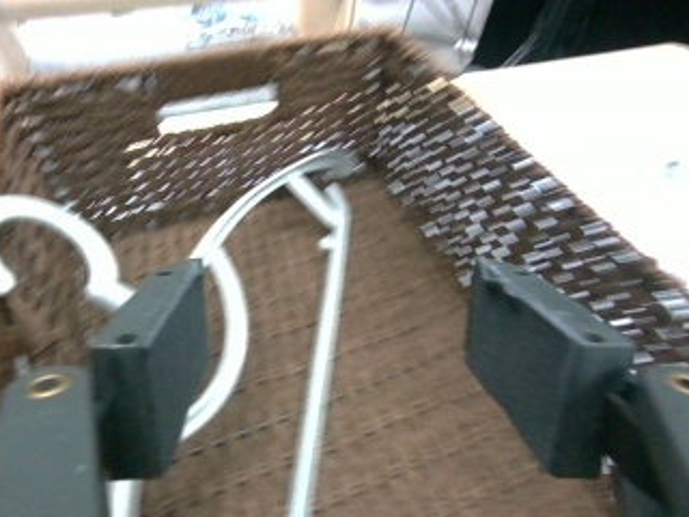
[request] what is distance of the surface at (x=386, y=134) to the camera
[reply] 14.3in
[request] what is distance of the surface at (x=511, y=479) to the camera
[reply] 9.9in
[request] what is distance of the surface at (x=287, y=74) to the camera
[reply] 12.3in
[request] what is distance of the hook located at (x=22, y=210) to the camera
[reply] 7.6in
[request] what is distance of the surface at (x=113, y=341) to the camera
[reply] 2.6in
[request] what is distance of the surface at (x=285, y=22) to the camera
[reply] 78.8in
